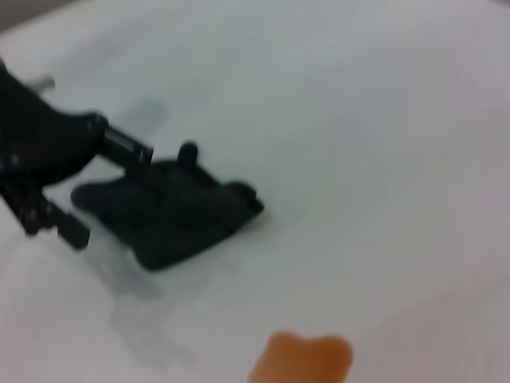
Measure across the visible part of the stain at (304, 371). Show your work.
Actual span ≈ 5.1 cm
Edge pixels: (254, 367), (346, 376)
Span in pixels = √((346 - 254)² + (376 - 367)²) = 92 px
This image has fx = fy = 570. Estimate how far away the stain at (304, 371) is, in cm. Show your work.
Distance from the camera = focal length · actual span / span in pixels = 570 · 5.1 / 92 = 31.6 cm
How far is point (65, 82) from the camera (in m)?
0.611
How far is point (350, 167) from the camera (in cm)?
43.1
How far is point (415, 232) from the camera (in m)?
0.377
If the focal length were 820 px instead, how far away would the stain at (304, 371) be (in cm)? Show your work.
Distance from the camera = focal length · actual span / span in pixels = 820 · 5.1 / 92 = 45.5 cm
